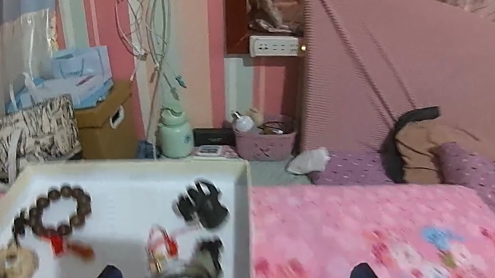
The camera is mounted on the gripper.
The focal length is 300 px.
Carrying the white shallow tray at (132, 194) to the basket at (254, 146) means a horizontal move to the right in the frame.
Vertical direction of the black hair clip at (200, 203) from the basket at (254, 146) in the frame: down
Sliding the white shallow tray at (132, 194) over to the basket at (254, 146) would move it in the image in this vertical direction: up.
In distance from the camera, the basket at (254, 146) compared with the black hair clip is farther.
